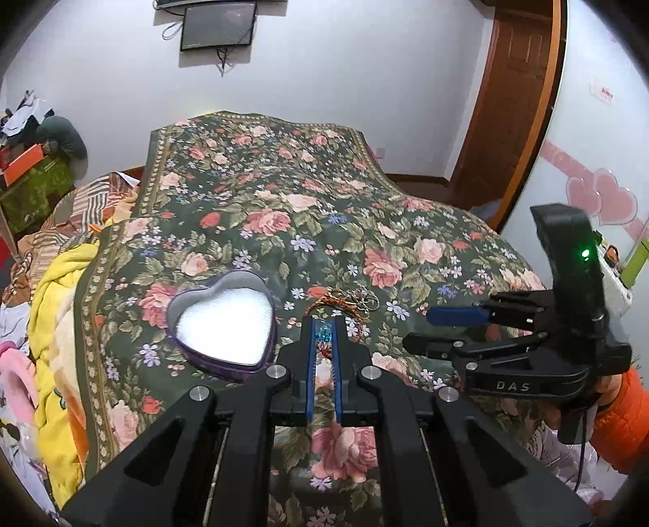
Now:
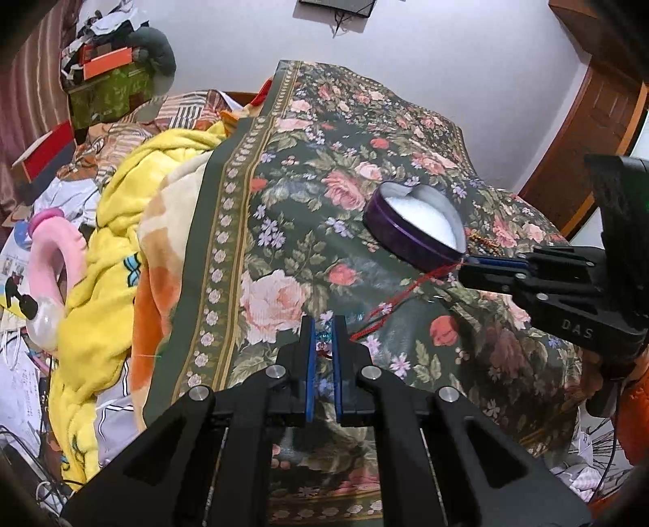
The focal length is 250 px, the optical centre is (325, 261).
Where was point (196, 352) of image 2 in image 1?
[100, 461]
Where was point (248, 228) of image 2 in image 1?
[101, 363]
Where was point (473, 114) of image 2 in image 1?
[384, 107]
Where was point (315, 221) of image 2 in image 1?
[131, 354]
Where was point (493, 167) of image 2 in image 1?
[420, 152]
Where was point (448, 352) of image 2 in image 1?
hidden
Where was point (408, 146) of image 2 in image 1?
[245, 207]
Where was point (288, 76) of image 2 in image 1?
[161, 147]
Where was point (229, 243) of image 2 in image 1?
[95, 377]
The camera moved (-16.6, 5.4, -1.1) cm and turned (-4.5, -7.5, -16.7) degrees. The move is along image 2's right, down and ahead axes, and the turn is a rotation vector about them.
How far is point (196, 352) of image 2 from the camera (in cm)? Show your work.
Same point in image 1: (100, 461)
Lens distortion: too large to triangulate
Depth: about 16.0 cm
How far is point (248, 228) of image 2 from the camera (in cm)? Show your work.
Same point in image 1: (101, 363)
Lens distortion: too large to triangulate
Depth: about 21.5 cm
